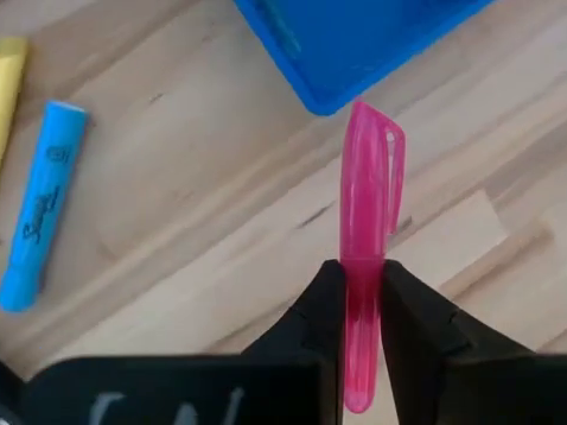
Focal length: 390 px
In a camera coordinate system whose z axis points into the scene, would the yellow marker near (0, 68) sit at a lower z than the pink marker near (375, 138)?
no

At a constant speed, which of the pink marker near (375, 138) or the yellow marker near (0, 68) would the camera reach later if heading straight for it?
the yellow marker

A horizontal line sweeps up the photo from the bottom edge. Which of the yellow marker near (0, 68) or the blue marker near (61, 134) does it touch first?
the blue marker

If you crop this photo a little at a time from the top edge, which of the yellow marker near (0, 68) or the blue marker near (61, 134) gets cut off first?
the yellow marker

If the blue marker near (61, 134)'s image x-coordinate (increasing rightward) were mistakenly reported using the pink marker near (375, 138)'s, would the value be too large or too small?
too large

